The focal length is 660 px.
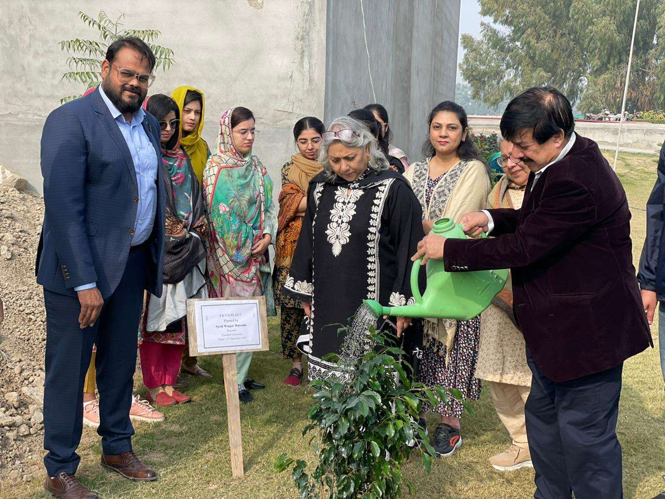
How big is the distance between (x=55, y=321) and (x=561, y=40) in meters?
52.9

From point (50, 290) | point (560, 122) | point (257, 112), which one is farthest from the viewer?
point (257, 112)

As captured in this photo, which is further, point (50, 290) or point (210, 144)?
point (210, 144)

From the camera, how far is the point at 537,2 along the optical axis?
49844mm

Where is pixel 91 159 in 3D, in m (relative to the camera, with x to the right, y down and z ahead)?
(-1.06, -0.39, 2.88)

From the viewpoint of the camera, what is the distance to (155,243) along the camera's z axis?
10.7 ft

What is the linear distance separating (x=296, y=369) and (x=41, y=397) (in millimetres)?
1721

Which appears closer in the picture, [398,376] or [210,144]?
[398,376]

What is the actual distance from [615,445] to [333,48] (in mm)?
5253

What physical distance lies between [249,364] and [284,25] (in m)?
3.58

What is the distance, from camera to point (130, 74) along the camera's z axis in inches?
116

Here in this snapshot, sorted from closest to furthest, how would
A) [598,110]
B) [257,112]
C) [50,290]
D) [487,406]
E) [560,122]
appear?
[560,122] → [50,290] → [487,406] → [257,112] → [598,110]

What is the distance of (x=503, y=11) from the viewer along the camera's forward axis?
2032 inches

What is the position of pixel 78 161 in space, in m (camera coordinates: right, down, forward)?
(-1.09, -0.38, 2.82)

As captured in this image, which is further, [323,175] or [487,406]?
[487,406]

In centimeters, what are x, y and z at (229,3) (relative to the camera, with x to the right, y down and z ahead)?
(-102, -243, 651)

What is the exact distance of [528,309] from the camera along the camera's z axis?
8.36 ft

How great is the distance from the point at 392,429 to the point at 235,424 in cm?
123

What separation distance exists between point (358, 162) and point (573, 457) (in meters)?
1.65

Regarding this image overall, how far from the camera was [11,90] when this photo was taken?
6676 mm

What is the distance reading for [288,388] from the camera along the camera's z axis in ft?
15.4

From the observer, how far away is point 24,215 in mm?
6543

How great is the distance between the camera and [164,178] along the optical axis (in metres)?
3.71
